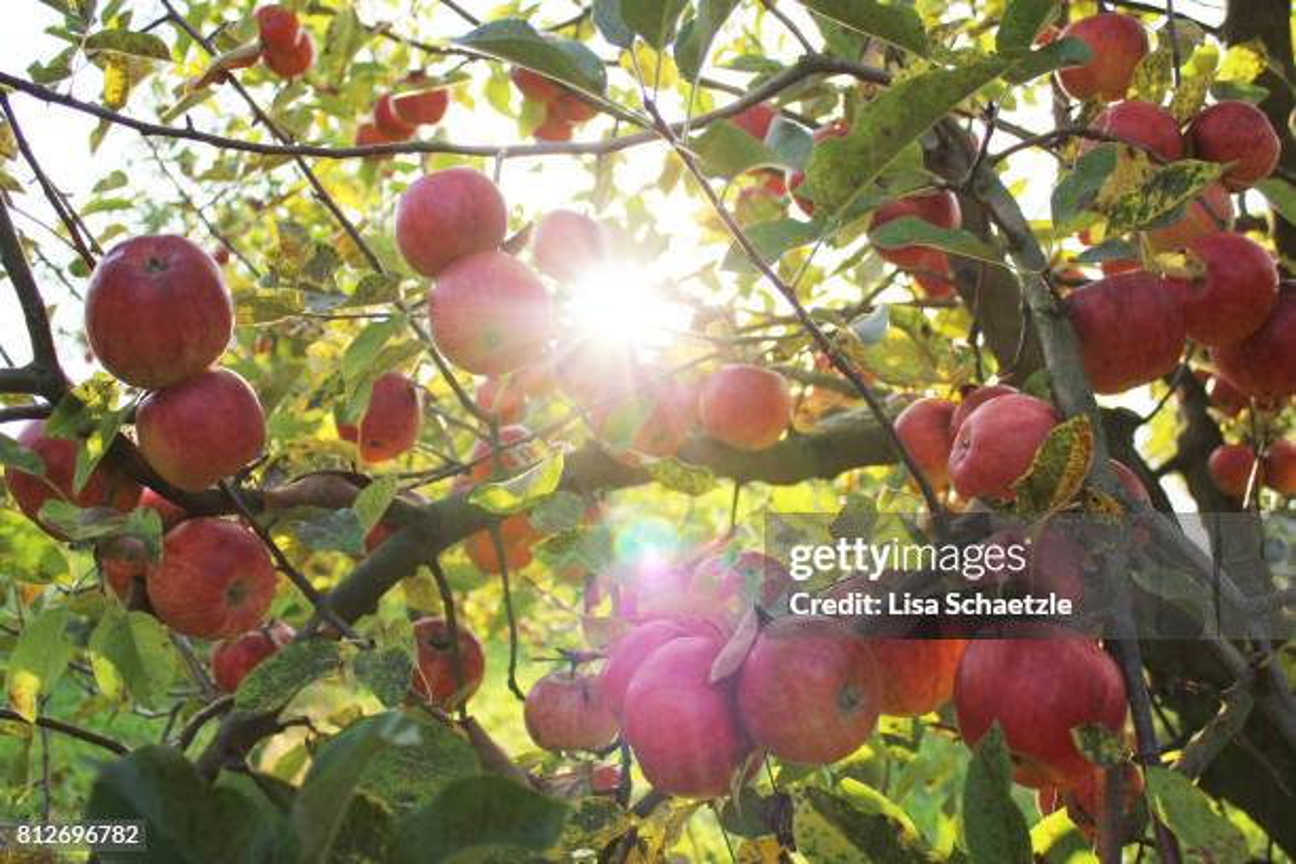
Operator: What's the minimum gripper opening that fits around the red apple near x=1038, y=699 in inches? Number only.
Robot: 2.8
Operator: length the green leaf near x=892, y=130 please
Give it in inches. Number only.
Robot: 3.9
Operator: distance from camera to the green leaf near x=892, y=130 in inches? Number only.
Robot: 28.6
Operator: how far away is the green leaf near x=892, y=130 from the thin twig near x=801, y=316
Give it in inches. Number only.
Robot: 3.9
